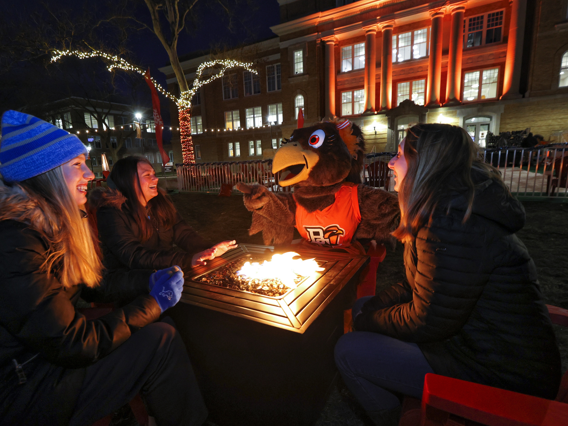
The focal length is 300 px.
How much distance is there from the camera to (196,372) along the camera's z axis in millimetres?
1976

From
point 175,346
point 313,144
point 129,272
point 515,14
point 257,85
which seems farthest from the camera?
point 257,85

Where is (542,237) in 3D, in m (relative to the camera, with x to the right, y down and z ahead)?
(4.59, 0.44, 5.57)

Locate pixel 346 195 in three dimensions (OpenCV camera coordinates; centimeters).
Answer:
(64, -19, 315)

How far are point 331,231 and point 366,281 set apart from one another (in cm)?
62

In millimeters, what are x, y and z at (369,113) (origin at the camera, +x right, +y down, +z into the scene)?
(6184, -7222, 22186)

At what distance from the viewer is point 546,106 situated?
60.0 feet

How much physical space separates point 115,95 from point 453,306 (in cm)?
4073

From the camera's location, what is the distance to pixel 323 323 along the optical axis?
6.03 feet

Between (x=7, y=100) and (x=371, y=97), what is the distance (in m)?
28.1

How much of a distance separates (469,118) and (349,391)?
73.1 feet

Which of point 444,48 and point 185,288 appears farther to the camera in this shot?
point 444,48

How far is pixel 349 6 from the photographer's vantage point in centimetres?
2157

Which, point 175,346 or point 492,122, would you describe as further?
point 492,122

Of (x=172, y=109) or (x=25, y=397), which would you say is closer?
(x=25, y=397)

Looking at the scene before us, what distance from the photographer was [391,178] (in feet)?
38.9

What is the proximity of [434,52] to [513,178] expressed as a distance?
12.2 meters

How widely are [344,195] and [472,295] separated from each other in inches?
71.5

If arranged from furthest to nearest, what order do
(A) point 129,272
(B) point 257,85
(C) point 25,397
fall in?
(B) point 257,85
(A) point 129,272
(C) point 25,397

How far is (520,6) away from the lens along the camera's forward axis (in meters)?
18.1

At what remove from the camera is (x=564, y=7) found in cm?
1747

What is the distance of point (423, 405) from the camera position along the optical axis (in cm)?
129

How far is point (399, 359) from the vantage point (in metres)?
1.63
